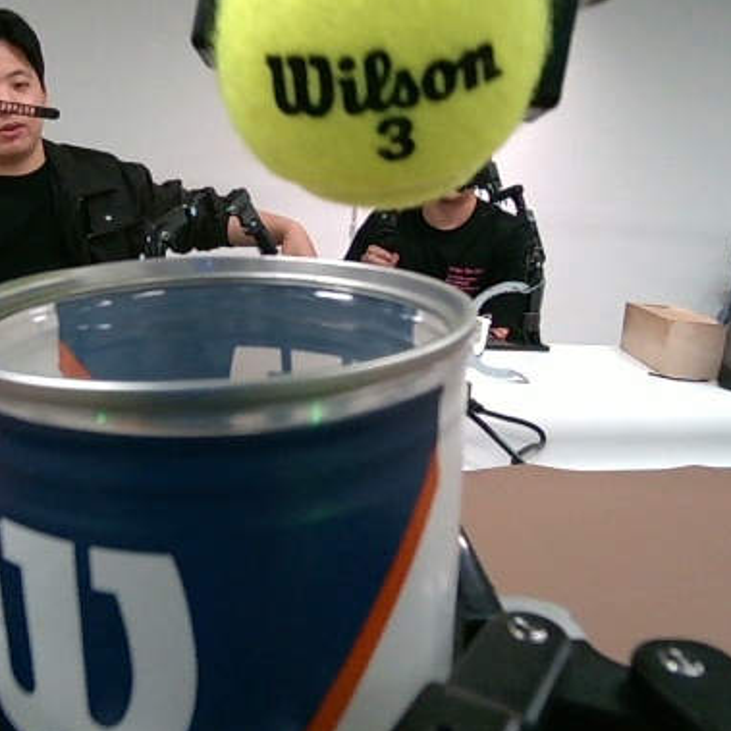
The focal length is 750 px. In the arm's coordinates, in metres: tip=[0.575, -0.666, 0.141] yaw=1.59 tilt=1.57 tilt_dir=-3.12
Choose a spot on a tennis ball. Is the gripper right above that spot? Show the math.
Tennis ball: pixel (380, 27)
Spot straight below the gripper: (234, 568)
Error right in the picture ≈ 0.020 m
Error up in the picture ≈ -0.011 m, ignoring height (the point only appears above the landing spot because of the viewpoint)
Picture right, in the arm's axes = (cos(yaw), sin(yaw)) = (cos(1.59), sin(1.59)) = (-0.019, 1.000)
Picture up, in the arm's axes = (-sin(yaw), cos(yaw)) = (-1.000, -0.019)
Move = error right * picture right + error up * picture up = 0.020 * (-0.019, 1.000) + (-0.011) * (-1.000, -0.019) = (0.011, 0.020) m
Target = tip + move = (0.575, -0.666) + (0.011, 0.020) = (0.586, -0.646) m
Length of the move = sqrt(0.011^2 + 0.020^2) = 0.023 m
Lined up (within 0.02 m)? 0.023 >= 0.02, so no
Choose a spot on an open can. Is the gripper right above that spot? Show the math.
Open can: pixel (211, 492)
Spot straight below the gripper: (234, 568)
Error right in the picture ≈ -0.001 m
Error up in the picture ≈ -0.077 m, ignoring height (the point only appears above the landing spot because of the viewpoint)
Picture right, in the arm's axes = (cos(yaw), sin(yaw)) = (cos(1.59), sin(1.59)) = (-0.019, 1.000)
Picture up, in the arm's axes = (-sin(yaw), cos(yaw)) = (-1.000, -0.019)
Move = error right * picture right + error up * picture up = -0.001 * (-0.019, 1.000) + (-0.077) * (-1.000, -0.019) = (0.077, 0.000) m
Target = tip + move = (0.575, -0.666) + (0.077, 0.000) = (0.652, -0.666) m
Length of the move = sqrt(0.077^2 + 0.000^2) = 0.077 m
Lined up (within 0.02 m)? 0.077 >= 0.02, so no
